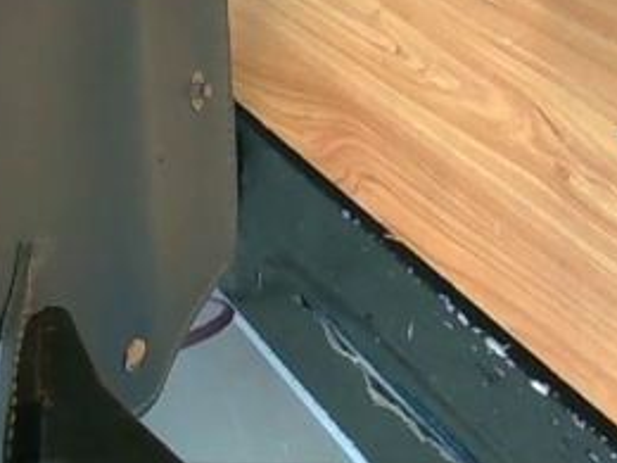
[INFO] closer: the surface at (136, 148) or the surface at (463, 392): the surface at (136, 148)
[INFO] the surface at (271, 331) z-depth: 0.569 m
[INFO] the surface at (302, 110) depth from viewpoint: 0.491 m
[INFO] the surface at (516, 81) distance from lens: 0.373 m
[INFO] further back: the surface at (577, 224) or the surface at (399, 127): the surface at (399, 127)
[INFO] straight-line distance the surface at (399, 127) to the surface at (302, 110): 0.071 m
